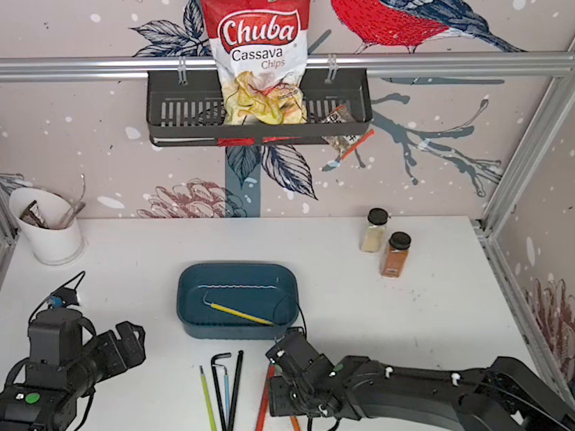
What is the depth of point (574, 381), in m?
0.991
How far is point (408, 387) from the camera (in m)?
0.583
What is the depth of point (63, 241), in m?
1.122
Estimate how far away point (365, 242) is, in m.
1.156
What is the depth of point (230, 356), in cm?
100.8
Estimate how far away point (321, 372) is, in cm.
74.1
